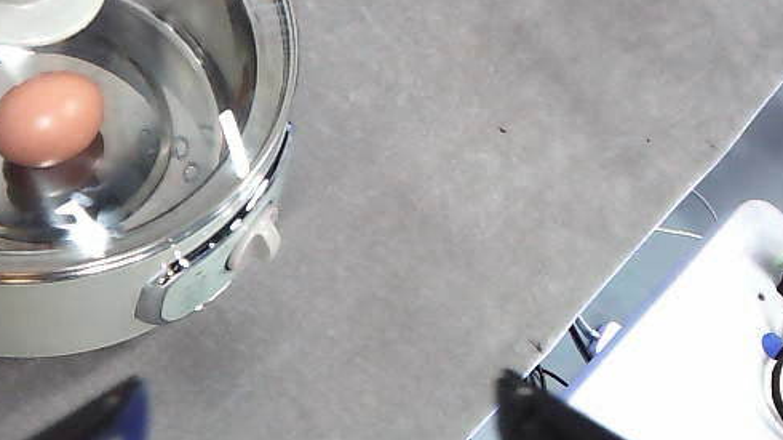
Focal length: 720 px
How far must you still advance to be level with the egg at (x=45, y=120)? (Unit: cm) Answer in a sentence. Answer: Looking down the gripper's axis, the fingertips are behind the egg at (x=45, y=120) by 23.5 centimeters.
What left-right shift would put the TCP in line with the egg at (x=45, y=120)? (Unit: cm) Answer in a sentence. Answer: The lateral offset of the egg at (x=45, y=120) from the gripper fingertips is 13.2 centimeters left.
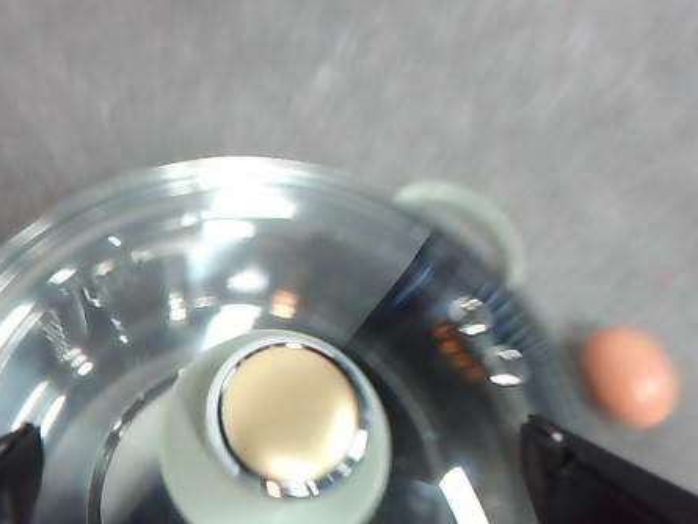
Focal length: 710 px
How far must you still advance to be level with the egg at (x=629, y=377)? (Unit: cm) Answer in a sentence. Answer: Looking down the gripper's axis, the fingertips are behind the egg at (x=629, y=377) by 24.2 centimeters.
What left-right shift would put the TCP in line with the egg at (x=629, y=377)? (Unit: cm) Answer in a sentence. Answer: The lateral offset of the egg at (x=629, y=377) from the gripper fingertips is 19.2 centimeters right.
